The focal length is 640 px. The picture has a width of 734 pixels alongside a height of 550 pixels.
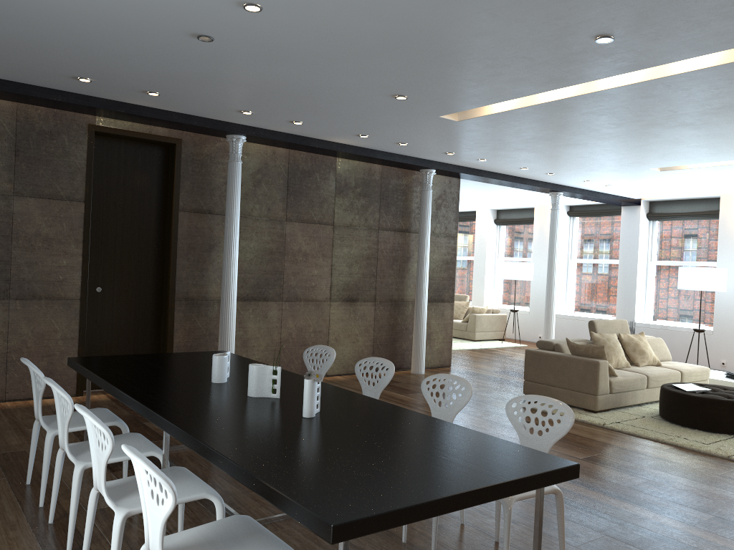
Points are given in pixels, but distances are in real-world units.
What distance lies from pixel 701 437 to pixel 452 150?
4.22 meters

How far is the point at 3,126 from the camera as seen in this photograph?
6.06 m

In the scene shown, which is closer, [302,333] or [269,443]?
[269,443]

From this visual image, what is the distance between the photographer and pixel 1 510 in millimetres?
3605

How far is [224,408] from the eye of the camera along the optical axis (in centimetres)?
320

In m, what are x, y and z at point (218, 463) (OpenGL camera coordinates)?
(-0.58, -0.73, -2.46)

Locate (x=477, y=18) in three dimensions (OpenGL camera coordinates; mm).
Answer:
(659, 1536, -3810)

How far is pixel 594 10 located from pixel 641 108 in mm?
2315

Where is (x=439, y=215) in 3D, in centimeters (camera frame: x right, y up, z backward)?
(109, 88, -951)

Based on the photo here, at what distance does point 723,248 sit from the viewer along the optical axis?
35.5 ft

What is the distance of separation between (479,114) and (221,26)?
2916 mm

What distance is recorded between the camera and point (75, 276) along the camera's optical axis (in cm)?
650

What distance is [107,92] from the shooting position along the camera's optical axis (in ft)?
19.5

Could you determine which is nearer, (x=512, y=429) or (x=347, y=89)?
(x=347, y=89)

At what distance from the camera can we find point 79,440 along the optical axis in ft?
16.5

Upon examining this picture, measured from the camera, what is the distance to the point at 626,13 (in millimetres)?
3625

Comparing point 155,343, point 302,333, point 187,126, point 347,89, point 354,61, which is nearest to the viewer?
point 354,61

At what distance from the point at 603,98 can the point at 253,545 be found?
461 cm

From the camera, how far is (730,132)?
20.8 ft

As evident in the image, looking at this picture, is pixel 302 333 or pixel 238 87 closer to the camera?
pixel 238 87

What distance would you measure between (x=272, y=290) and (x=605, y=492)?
15.3ft

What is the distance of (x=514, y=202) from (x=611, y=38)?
960 centimetres

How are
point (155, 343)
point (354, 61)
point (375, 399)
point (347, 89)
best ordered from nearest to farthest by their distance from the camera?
point (375, 399)
point (354, 61)
point (347, 89)
point (155, 343)
